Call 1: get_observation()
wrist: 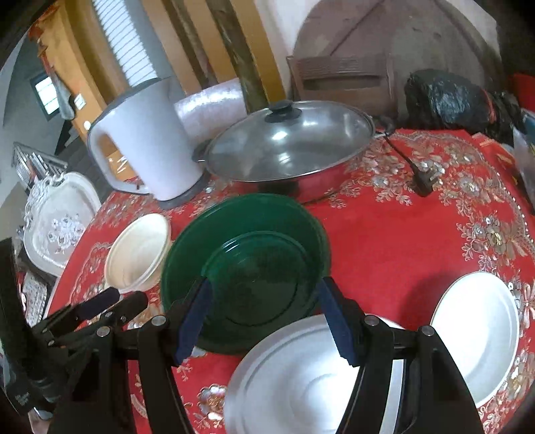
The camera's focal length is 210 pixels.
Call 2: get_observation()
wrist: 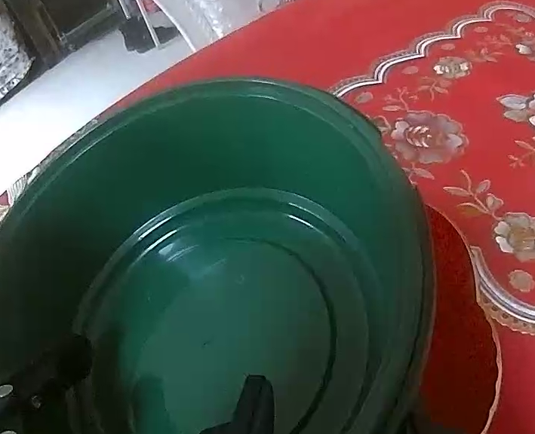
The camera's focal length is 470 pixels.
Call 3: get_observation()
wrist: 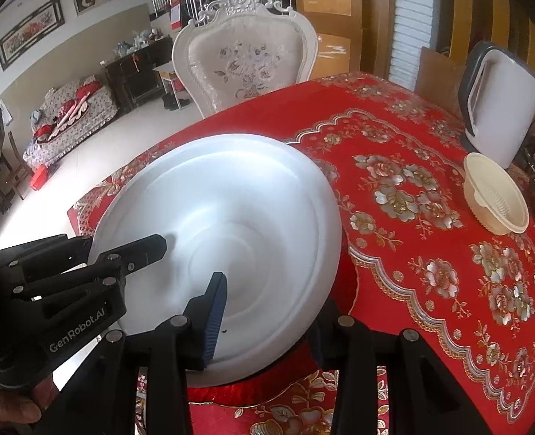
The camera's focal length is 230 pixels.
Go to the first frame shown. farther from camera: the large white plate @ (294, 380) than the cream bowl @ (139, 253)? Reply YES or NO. NO
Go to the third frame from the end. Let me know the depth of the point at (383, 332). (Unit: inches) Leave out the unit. 2.5
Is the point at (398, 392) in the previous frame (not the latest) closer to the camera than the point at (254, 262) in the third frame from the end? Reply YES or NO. YES
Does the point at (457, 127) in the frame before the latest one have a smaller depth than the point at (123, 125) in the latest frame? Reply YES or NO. YES
